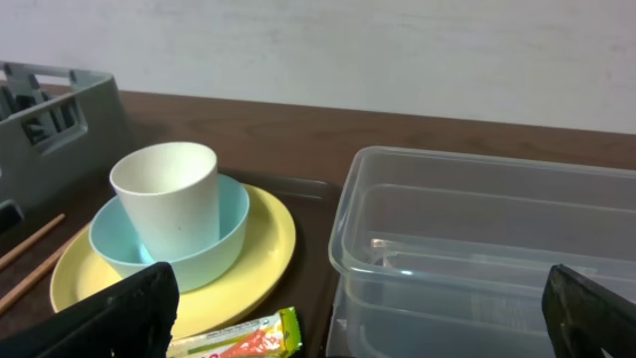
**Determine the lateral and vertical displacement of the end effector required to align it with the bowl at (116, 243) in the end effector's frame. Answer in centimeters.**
left 18.8, down 10.6

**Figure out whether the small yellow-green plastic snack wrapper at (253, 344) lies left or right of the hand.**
left

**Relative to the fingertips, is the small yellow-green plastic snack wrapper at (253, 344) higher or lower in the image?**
lower

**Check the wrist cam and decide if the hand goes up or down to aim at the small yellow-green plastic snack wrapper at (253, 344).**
down

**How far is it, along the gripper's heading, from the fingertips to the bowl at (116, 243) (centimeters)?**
16.1

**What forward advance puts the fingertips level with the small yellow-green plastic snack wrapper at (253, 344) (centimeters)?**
9.6

